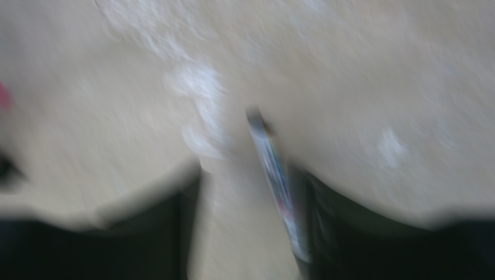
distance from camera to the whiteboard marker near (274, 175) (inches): 6.3
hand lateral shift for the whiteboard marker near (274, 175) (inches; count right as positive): 0.6
